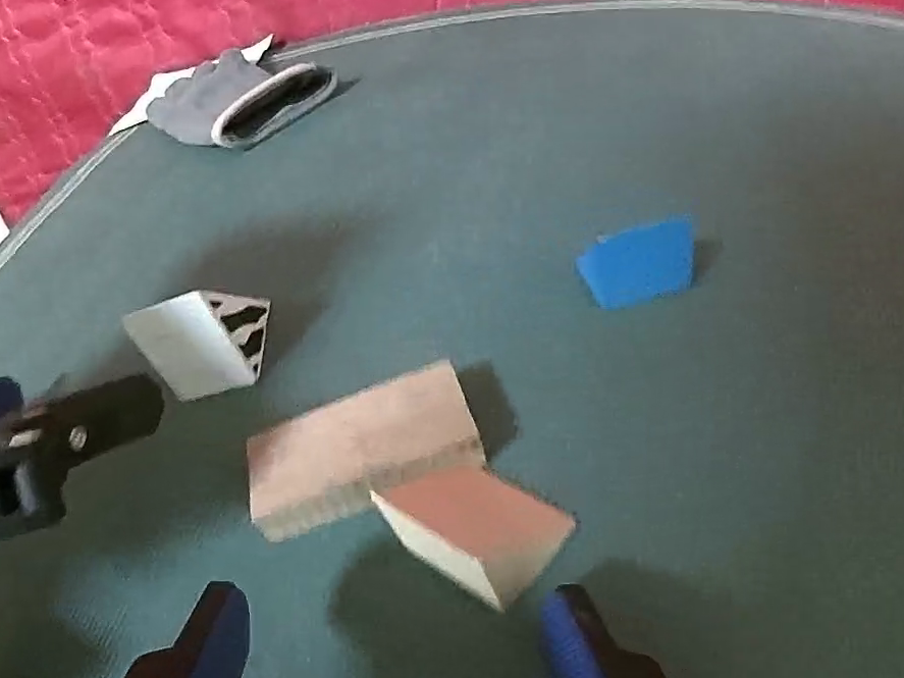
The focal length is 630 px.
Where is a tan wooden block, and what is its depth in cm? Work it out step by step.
Position in the image: (314, 469)
Edges: (250, 494), (468, 410)
Size in the image = sqrt((468 - 250)**2 + (494 - 410)**2) = 234 px
Physical size ~ 5.8 cm
Depth = focal length * physical size / size in the image = 630 * 5.8 / 234 = 15.6 cm
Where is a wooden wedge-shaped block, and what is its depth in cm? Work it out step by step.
Position in the image: (478, 529)
Edges: (412, 481), (543, 570)
Size in the image = sqrt((543 - 412)**2 + (570 - 481)**2) = 158 px
Physical size ~ 3.4 cm
Depth = focal length * physical size / size in the image = 630 * 3.4 / 158 = 13.6 cm
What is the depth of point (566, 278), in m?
0.188
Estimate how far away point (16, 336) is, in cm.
29.0
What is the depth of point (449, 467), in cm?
14.7
